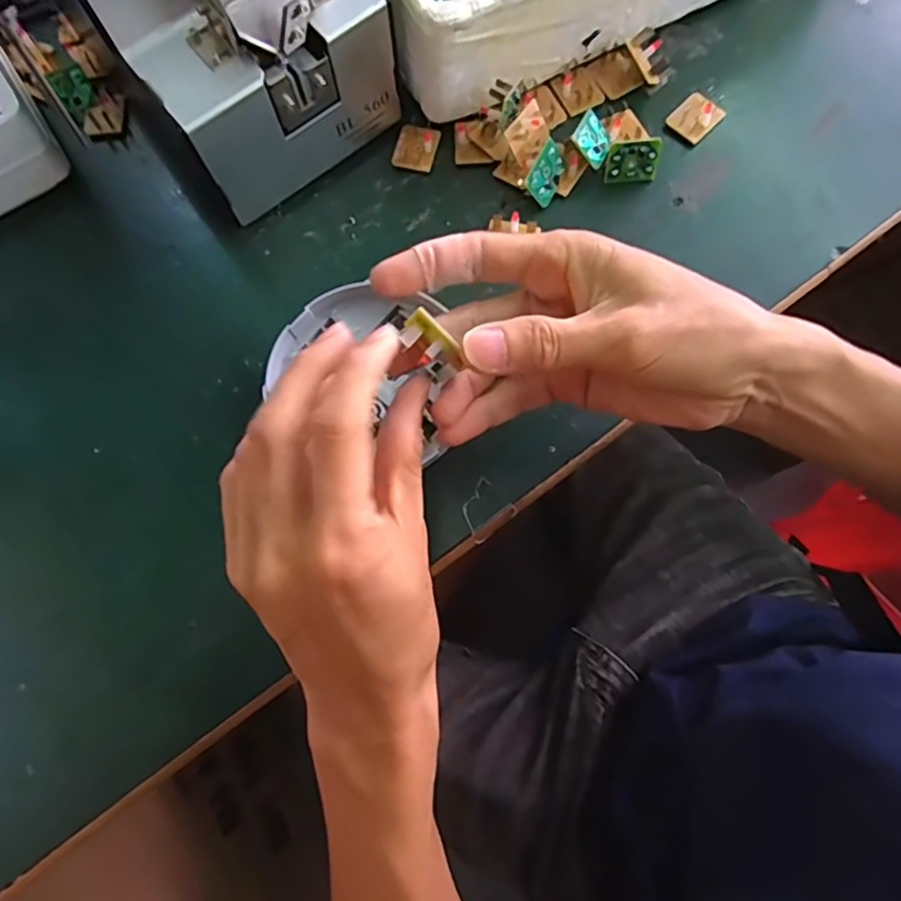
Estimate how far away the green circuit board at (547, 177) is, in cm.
33.9
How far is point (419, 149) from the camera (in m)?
0.357
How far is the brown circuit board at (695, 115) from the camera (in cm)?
35.7
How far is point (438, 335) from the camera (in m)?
0.213
